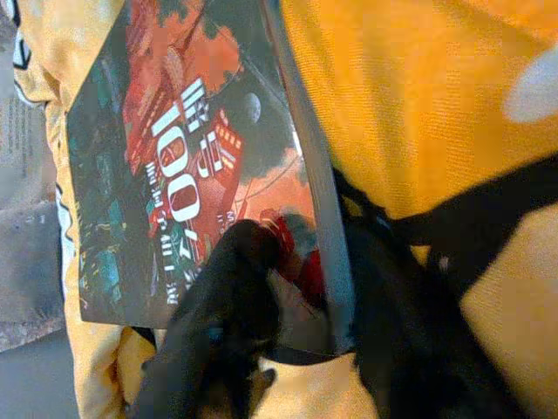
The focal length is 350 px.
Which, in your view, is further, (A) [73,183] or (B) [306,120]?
(A) [73,183]

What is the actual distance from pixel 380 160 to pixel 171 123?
0.300 feet

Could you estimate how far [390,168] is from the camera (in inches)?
3.34

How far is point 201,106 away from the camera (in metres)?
0.13

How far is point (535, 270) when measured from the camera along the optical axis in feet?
0.20

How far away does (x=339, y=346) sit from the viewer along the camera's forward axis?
0.09 metres

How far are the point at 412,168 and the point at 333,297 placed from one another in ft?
0.12

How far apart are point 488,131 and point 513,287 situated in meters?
0.03

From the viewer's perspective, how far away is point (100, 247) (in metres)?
0.21

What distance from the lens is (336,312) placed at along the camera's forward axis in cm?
8.9

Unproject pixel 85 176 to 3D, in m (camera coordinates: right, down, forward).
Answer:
(-0.124, -0.020, 0.227)

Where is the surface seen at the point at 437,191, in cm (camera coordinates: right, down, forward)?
(3.5, -0.3, 7.6)

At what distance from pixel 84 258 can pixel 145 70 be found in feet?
0.46

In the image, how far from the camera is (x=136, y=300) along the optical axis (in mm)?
175

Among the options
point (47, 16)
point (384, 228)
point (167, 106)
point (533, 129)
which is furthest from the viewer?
point (47, 16)

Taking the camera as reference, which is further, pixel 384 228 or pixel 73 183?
pixel 73 183

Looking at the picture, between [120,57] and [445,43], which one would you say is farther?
[120,57]

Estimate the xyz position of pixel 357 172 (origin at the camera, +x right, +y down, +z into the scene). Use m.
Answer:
(0.020, -0.009, 0.091)

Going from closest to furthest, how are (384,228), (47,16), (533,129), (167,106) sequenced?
(533,129)
(384,228)
(167,106)
(47,16)

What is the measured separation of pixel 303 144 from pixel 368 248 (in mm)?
33

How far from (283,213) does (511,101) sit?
59 millimetres

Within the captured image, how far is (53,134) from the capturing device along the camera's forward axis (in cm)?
33.8

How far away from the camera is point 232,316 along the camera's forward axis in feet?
0.22
